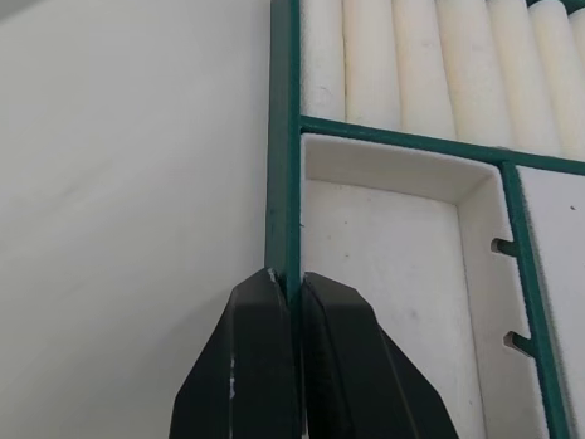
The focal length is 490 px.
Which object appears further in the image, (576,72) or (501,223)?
(576,72)

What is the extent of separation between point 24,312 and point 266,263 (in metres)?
0.054

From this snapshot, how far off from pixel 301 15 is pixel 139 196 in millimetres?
66

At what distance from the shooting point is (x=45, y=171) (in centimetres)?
11.6

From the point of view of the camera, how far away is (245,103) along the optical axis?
13.6 cm

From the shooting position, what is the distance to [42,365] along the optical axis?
0.316 ft

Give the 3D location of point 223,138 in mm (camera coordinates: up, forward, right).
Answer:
(21, 130, -18)

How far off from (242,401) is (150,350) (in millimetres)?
50

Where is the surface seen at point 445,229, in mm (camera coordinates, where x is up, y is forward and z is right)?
(-3, 130, 39)

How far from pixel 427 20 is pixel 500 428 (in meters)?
0.108

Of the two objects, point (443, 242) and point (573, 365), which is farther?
point (443, 242)

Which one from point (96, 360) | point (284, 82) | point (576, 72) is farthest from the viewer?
point (576, 72)

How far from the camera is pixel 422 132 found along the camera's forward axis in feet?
0.414

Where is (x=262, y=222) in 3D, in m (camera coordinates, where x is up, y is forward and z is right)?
(-0.001, 0.122, -0.008)

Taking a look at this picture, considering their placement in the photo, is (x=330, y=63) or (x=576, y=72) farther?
(x=576, y=72)

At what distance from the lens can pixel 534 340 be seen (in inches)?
4.03

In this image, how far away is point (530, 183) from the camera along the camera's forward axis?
12.3 cm

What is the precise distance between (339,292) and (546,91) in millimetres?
102

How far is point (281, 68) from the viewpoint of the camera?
0.129 meters

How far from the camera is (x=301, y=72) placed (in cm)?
12.6

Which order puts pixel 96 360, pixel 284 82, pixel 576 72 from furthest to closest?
pixel 576 72
pixel 284 82
pixel 96 360

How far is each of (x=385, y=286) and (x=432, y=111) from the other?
0.154 ft

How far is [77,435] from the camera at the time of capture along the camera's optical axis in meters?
0.092
